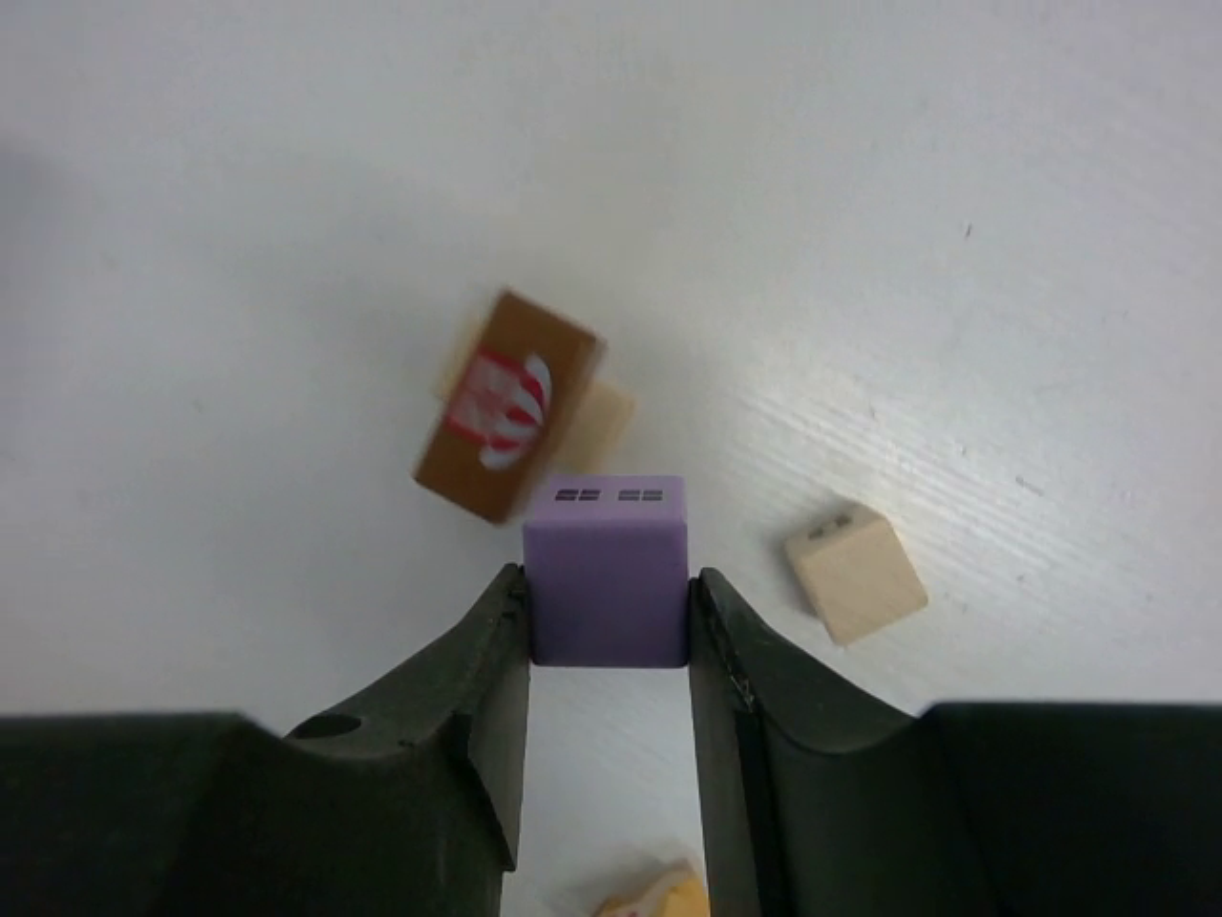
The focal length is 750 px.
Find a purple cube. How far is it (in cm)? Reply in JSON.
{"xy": [604, 535], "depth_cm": 13.4}
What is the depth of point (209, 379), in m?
0.257
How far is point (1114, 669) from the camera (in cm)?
23.6
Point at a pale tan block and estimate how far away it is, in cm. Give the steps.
Position in the image: (854, 572)
Opposite edges: (829, 520), (882, 625)
Apparent size = √((882 − 829)² + (625 − 520)²) = 118 px
Actual size ≈ 3.4 cm
Depth = focal length × actual size ÷ apparent size = 750 × 3.4 ÷ 118 = 21.6 cm
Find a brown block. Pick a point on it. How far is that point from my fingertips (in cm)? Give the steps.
Where the fingertips would meet: pixel (609, 581), depth ≈ 14.9 cm
Brown block: pixel (531, 362), depth ≈ 20.3 cm
Forward = object depth − fingertip depth = 20.3 − 14.9 = 5.4 cm
Right of the fingertips ≈ -2.2 cm
Down from the fingertips ≈ -5.1 cm
Total distance = √(forward² + right² + down²) = √(5.4² + (-2.2)² + (-5.1)²) = 7.7 cm
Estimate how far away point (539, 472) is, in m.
0.221
